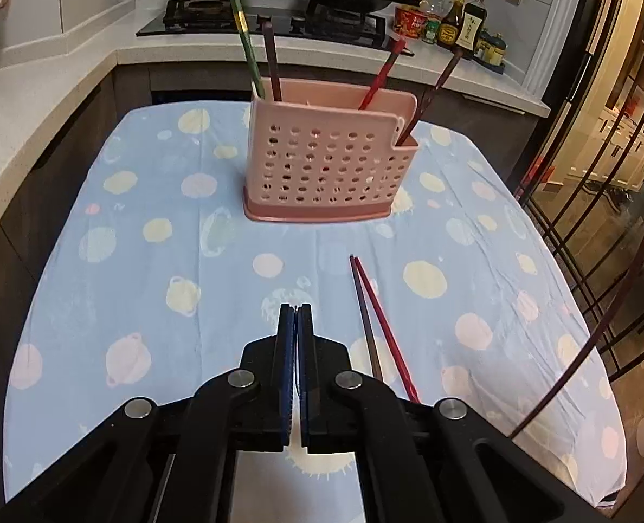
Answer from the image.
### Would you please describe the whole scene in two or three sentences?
A black gripper reaches over a table covered with a light blue cloth patterned with pale spots and planets. On the table is a pink basket with holes in its side, holding several chopstick-like sticks, and more sticks lie on the cloth. Behind it is a kitchen counter with a gas stove and some bottles and jars, and a dark metal grid stands on the right.

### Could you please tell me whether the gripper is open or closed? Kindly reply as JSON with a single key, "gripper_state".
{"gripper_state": "closed"}

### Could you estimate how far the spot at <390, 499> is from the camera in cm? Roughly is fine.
The spot at <390, 499> sits about 5 centimetres away.

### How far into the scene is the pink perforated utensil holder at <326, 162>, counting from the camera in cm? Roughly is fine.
I'd say 32 centimetres.

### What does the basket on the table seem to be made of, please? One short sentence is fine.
The basket seems to be made of plastic.

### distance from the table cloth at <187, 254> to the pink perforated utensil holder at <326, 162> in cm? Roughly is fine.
About 17 centimetres apart.

